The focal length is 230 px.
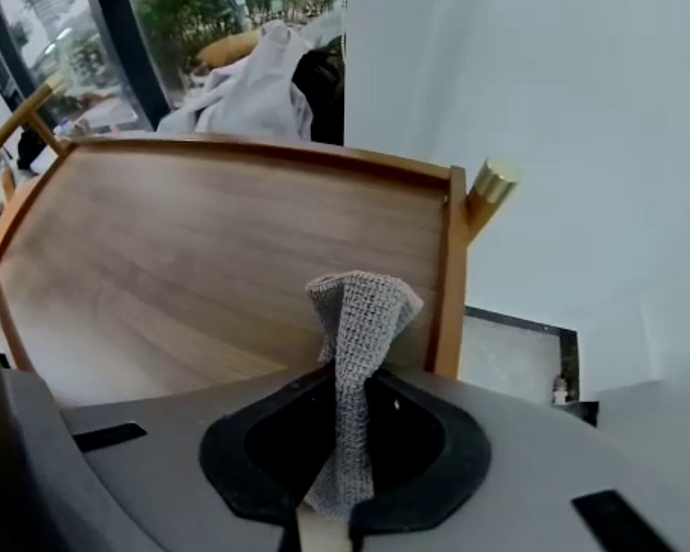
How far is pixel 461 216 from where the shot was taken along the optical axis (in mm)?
132

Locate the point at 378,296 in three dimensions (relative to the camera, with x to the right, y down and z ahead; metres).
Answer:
(0.014, 0.008, 0.093)

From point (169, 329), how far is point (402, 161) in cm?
19.9

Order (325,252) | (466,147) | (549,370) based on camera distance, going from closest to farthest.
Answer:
(325,252) < (466,147) < (549,370)

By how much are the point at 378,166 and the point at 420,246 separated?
71 mm

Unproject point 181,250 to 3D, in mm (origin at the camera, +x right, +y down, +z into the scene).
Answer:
(-120, -16, 147)

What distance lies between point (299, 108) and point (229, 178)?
0.897 feet

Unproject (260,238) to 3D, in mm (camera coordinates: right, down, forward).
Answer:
(-57, -24, 147)

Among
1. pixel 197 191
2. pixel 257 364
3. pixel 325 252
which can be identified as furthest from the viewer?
pixel 197 191

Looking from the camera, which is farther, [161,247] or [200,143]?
[200,143]

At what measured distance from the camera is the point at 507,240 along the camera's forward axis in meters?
0.42

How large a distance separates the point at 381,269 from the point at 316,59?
549 mm

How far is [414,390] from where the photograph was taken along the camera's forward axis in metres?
0.08

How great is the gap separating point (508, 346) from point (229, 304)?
0.95 m

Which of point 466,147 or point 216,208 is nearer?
point 216,208

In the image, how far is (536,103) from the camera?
7.07 inches

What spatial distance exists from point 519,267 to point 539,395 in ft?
1.95

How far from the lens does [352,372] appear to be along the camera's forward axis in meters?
0.09

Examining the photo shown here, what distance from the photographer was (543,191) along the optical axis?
284 millimetres

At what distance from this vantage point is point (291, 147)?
167mm

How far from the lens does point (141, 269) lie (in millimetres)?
142

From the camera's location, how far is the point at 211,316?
0.421 feet

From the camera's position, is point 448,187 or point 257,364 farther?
point 448,187
